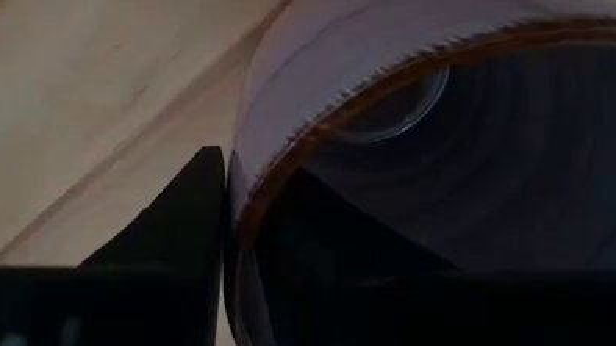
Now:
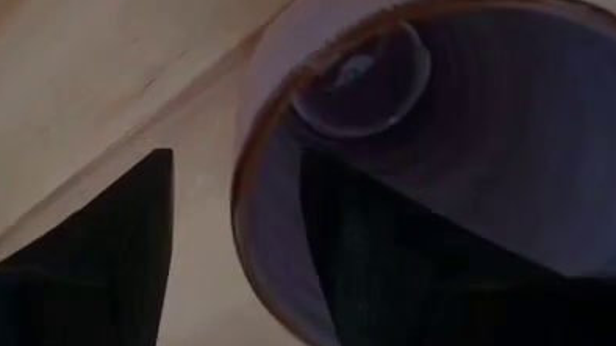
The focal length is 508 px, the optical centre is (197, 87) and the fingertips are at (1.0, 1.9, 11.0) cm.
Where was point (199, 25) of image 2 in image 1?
[193, 22]
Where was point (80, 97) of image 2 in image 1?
[69, 108]
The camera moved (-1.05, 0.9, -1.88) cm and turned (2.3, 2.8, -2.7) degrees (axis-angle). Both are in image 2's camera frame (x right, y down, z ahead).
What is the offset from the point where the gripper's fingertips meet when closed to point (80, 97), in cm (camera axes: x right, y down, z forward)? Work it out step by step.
Match in image 1: (69, 108)
Lens distortion: small
With the camera's turn undone = (69, 108) rotated by (-2.3, -2.8, 2.7) degrees = (41, 122)
Disparity in x = 41 - 80 = -39 px
Pixels from centre = 41 - 197 = -156 px
Depth = (focal length · move right - pixels from centre · move ahead) / disparity = (508 · (-1.05) - (-156) · (-1.88)) / (-39) = (-533.4 - 293.28) / (-39) = -826.68 / (-39) = 21.2 cm
Right of the camera = (x - centre x) · depth / focal length = (80 - 197) · 21.2 / 508 = -4.9 cm
Down from the camera = (y - centre y) · depth / focal length = (97 - 87) · 21.2 / 508 = 0.4 cm
Offset = (right, down, depth) - fingertips = (-4.9, 0.4, 21.2) - (1.0, 1.9, 11.0) = (-5.9, -1.5, 10.2) cm
Would the fingertips close on that exact spot? no
